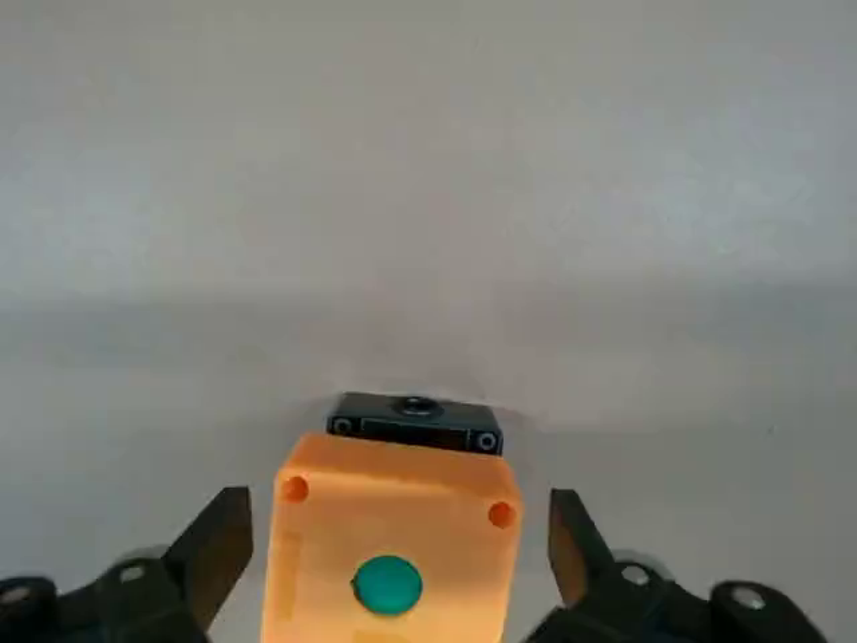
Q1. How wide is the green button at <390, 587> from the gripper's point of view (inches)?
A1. 0.8 in

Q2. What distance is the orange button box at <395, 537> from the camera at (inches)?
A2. 6.1 in

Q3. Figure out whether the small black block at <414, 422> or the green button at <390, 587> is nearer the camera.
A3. The green button

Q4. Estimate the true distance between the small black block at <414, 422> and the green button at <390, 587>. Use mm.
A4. 63 mm

